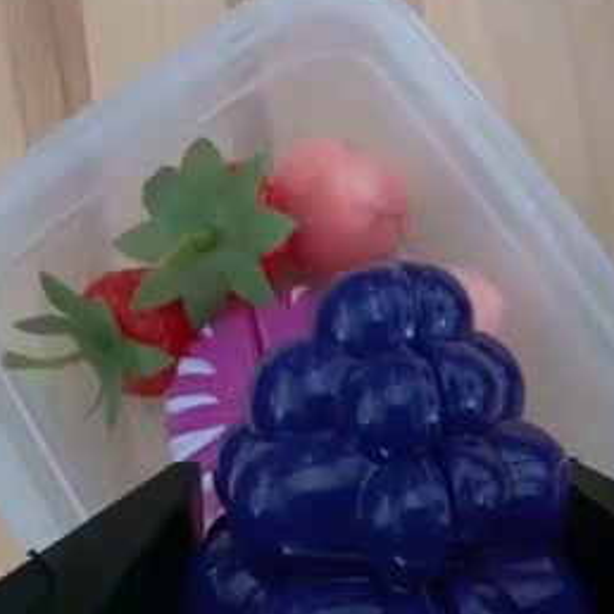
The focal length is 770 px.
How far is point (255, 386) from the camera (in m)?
0.091
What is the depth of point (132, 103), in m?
0.158
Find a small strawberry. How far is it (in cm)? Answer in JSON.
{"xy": [132, 343], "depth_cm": 16.9}
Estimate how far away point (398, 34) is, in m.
0.153
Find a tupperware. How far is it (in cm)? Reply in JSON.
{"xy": [322, 60], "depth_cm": 16.5}
